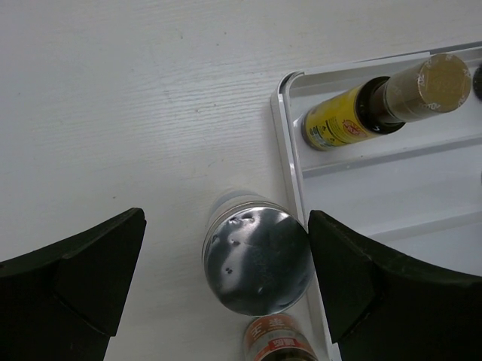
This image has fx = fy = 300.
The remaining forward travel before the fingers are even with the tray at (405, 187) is 4 inches.
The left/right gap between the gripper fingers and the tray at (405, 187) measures 7 inches to the right.
